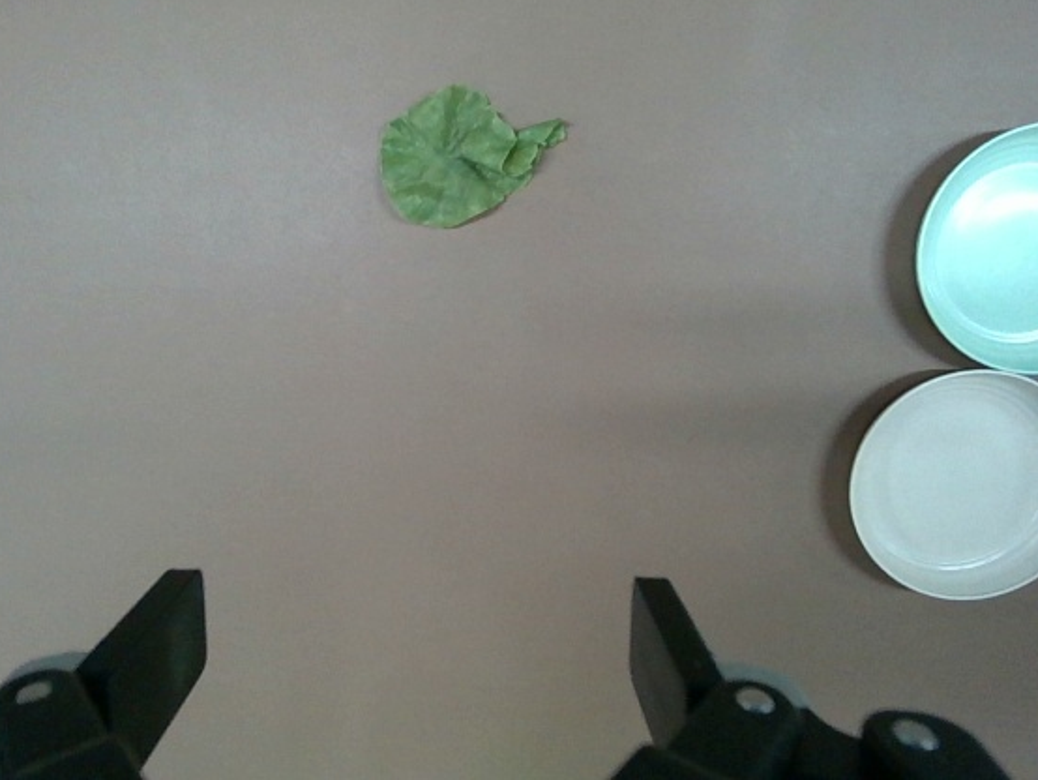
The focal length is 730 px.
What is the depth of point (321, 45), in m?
0.588
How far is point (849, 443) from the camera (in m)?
0.618
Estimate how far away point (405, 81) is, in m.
0.590
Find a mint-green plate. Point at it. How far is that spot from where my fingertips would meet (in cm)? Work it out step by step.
Where the fingertips would meet: pixel (419, 612), depth ≈ 16.4 cm
Mint-green plate: pixel (990, 227), depth ≈ 58.1 cm
Ahead = object depth - fingertip depth = 58.1 - 16.4 = 41.7 cm
Right of the fingertips ≈ 43.5 cm
Down from the fingertips ≈ -15.1 cm
Total distance = √(ahead² + right² + down²) = √(41.7² + 43.5² + (-15.1)²) = 62.1 cm
